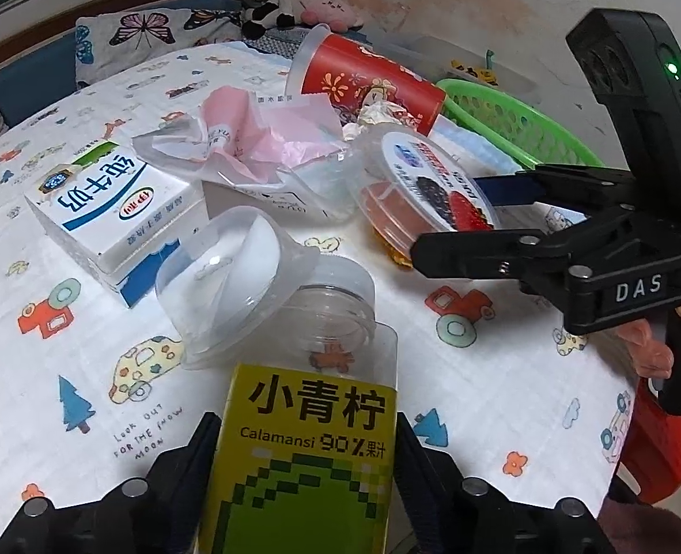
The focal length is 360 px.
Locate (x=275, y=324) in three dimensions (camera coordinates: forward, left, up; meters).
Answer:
(0.119, 0.022, -0.016)

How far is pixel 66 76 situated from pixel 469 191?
3.975 feet

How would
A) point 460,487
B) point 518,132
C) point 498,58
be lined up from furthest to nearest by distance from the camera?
point 498,58
point 518,132
point 460,487

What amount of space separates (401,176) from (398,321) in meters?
0.069

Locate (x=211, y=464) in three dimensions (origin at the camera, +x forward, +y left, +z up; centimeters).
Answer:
(8.4, 3.5, -5.2)

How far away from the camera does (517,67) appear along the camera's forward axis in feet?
2.729

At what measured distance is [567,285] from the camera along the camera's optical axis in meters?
0.086

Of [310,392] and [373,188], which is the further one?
[373,188]

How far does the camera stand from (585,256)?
0.301 ft

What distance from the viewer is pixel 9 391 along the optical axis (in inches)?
4.48

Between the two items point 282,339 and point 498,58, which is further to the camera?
point 498,58

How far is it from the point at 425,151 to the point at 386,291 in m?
0.079

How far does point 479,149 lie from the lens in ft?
1.001

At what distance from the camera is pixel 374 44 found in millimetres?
805

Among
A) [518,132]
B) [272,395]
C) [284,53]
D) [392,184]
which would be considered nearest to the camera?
[272,395]

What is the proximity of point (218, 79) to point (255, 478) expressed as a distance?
0.419 meters

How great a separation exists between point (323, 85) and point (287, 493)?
0.265m

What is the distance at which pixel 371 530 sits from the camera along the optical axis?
0.074 metres

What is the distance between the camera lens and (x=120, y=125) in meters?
0.277

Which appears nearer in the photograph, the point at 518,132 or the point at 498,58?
the point at 518,132

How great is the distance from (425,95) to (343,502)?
0.269 metres

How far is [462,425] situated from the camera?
0.465ft

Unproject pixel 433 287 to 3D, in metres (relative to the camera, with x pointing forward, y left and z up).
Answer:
(0.190, -0.051, -0.005)
